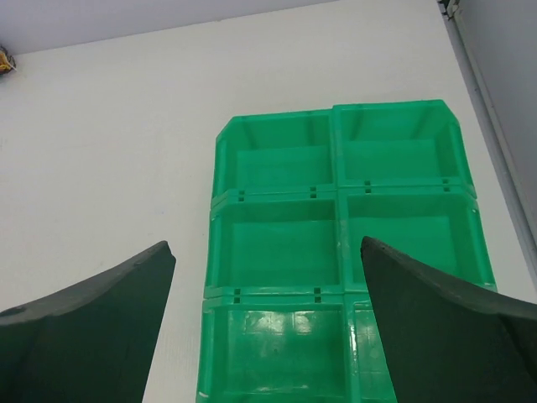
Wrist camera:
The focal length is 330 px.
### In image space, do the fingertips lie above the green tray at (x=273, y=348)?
Yes.

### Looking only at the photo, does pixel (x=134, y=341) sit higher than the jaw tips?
No.

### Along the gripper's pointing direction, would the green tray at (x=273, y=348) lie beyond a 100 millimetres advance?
No.

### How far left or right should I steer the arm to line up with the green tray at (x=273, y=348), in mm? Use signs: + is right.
6

